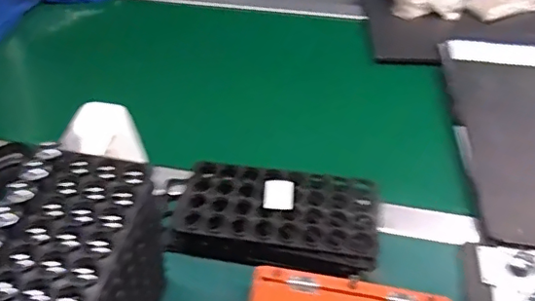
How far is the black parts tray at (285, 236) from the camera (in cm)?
56.8
